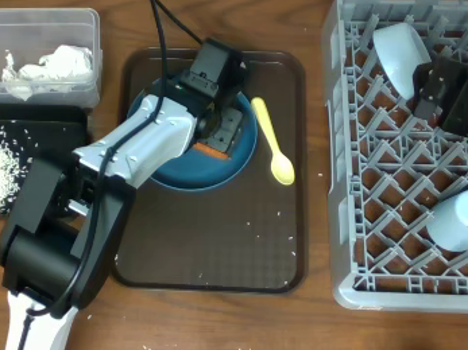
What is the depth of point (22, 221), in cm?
53.5
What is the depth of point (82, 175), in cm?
54.5
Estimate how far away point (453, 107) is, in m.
0.61
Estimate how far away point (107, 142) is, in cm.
58.3
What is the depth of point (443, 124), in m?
0.62
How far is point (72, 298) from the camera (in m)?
0.53
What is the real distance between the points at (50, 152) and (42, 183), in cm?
2.9
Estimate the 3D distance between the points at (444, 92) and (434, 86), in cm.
1.3
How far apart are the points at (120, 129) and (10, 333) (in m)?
0.23
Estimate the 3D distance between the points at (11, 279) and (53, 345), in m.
0.10
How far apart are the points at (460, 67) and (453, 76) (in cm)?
1.0
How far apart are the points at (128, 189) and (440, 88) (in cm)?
34.0
